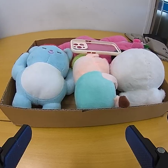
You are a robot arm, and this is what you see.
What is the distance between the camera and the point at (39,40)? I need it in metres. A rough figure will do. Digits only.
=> 0.43
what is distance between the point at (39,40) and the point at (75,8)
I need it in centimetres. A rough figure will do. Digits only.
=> 52
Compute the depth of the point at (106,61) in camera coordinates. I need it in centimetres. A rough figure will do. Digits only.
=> 28
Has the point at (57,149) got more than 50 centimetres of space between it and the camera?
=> No
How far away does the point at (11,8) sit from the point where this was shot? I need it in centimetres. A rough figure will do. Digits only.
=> 62
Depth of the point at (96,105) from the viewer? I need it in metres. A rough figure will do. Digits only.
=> 0.21
